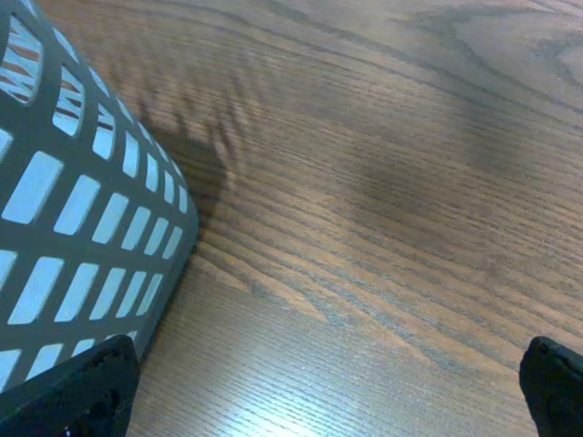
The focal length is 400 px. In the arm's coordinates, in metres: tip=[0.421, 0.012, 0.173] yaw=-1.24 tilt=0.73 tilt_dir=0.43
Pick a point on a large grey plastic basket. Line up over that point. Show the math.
Large grey plastic basket: at (67, 228)
Going straight down, the gripper lands at: (348, 339)
Offset right in the picture ≈ -0.105 m
Offset up in the picture ≈ 0.043 m
Picture right, in the arm's axes = (cos(yaw), sin(yaw)) = (cos(-1.24), sin(-1.24)) = (0.325, -0.946)
Picture up, in the arm's axes = (-sin(yaw), cos(yaw)) = (0.946, 0.325)
Move = offset right × picture right + offset up × picture up = -0.105 × (0.325, -0.946) + 0.043 × (0.946, 0.325) = (0.007, 0.113) m
Goal = tip + move = (0.421, 0.012) + (0.007, 0.113) = (0.428, 0.125) m
Length of the move = √(0.007² + 0.113²) = 0.113 m
Lined up to begin with (within 0.02 m)? 0.113 ≥ 0.02, so no
